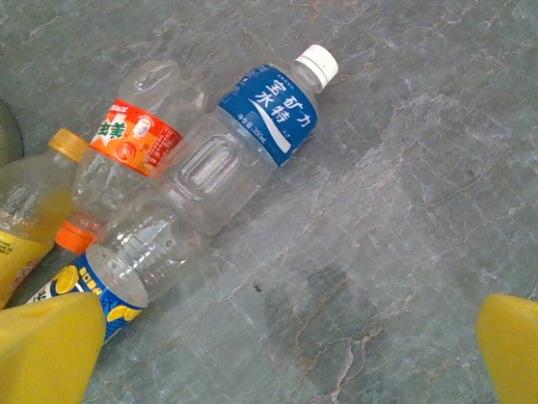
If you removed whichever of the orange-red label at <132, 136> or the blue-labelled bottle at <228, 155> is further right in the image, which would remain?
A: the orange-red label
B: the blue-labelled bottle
A: the orange-red label
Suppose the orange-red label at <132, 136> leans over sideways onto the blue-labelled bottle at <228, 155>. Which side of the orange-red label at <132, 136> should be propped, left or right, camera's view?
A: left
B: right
B: right
